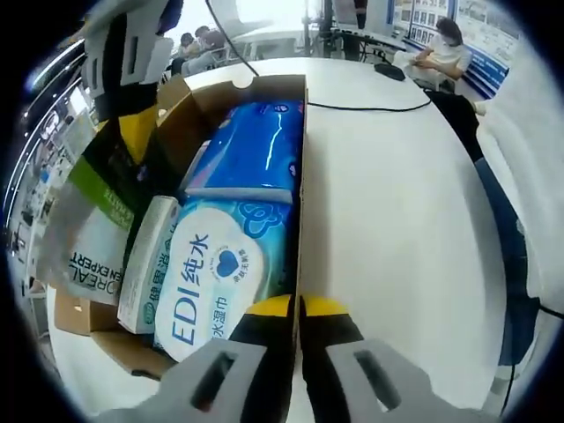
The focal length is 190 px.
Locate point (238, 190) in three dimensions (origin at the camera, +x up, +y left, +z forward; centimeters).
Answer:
(1.7, 4.1, 13.5)

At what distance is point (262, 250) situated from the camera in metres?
0.109

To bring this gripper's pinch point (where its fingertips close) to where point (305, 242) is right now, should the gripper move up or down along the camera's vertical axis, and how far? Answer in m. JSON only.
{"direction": "up", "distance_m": 0.023}

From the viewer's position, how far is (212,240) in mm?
110

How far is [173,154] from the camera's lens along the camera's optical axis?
0.169 meters

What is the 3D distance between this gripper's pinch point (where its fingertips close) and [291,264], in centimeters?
1.6

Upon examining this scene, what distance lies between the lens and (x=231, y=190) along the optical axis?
0.445 feet

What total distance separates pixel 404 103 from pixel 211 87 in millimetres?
374

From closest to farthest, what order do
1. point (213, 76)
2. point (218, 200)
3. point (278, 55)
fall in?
point (218, 200)
point (213, 76)
point (278, 55)

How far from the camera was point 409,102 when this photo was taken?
30.1 cm

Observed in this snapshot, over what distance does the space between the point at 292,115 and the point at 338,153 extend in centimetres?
8.0

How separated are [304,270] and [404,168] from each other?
0.182 m

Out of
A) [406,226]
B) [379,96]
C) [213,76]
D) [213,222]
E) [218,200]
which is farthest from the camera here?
[213,76]

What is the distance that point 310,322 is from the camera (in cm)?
7.6

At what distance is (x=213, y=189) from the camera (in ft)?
0.450

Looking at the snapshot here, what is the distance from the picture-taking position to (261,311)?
81 millimetres

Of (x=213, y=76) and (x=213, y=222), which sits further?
(x=213, y=76)

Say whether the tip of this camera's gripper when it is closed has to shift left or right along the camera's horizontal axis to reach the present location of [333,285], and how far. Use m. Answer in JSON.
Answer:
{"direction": "right", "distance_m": 0.038}

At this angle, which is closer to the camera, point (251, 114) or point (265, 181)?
point (265, 181)

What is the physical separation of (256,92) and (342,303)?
0.245m

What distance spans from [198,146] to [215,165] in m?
0.099

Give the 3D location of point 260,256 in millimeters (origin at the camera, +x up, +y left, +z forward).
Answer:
(-26, 19, 106)

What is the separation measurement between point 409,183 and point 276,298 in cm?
20.3

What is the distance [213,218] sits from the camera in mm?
119

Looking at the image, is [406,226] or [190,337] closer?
[190,337]

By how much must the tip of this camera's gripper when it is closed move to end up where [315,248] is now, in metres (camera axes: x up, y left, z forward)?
(0.018, -0.023, 0.043)

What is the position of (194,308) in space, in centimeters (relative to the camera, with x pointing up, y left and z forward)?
(-5.8, 5.9, 8.9)
